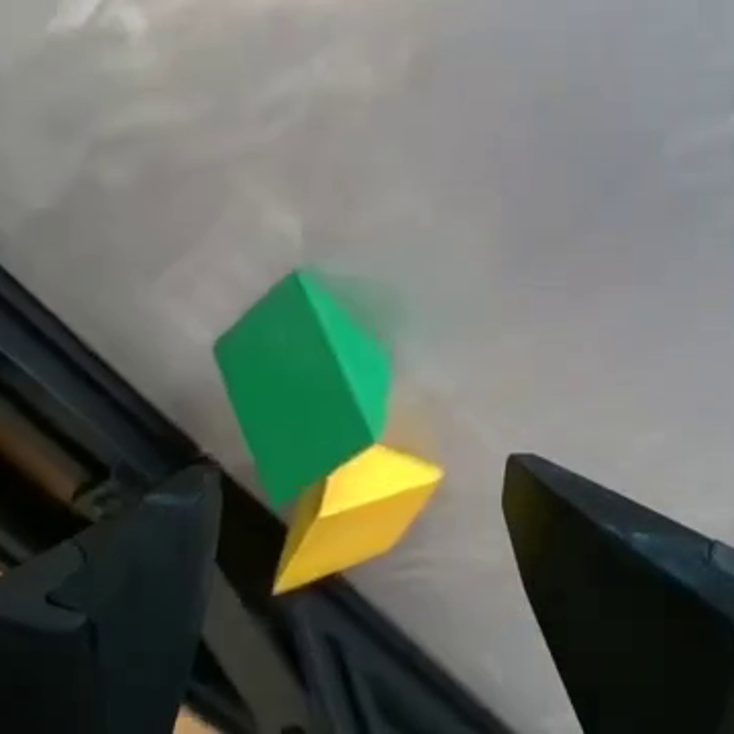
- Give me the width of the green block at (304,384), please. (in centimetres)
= 3.4
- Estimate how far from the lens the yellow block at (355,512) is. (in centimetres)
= 14.7
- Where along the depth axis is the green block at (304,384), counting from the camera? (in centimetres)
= 13.7
